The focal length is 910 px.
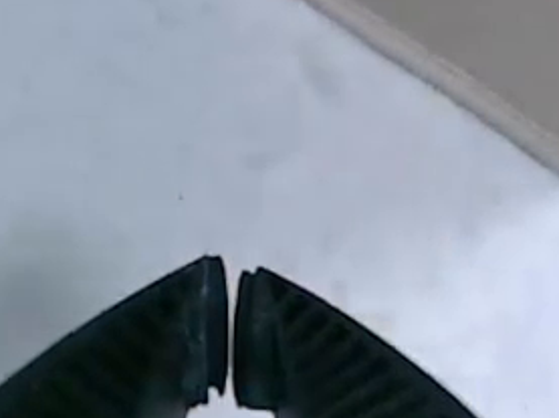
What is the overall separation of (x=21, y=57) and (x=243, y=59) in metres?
0.06

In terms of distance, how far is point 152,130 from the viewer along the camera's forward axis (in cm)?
21.6

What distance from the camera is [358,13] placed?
9.17 inches

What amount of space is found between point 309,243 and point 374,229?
1.6 cm

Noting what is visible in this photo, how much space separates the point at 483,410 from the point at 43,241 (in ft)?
0.33

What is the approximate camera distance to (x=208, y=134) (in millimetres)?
217

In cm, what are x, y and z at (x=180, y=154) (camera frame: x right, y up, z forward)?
(-2.3, 1.3, 21.3)

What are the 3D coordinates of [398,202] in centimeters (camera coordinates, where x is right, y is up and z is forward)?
(2.8, 0.1, 21.4)

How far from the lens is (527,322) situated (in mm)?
202

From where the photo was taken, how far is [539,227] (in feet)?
0.71

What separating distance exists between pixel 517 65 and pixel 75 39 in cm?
10.8

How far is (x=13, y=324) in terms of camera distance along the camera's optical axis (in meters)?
0.19

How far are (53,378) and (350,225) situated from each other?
0.373ft

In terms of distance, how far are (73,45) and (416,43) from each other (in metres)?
0.09

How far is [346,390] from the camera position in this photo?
10.3 cm

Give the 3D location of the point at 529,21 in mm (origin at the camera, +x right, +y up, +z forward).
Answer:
(55, 41, 196)

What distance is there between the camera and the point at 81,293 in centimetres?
19.3

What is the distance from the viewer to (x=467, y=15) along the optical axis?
0.682 ft
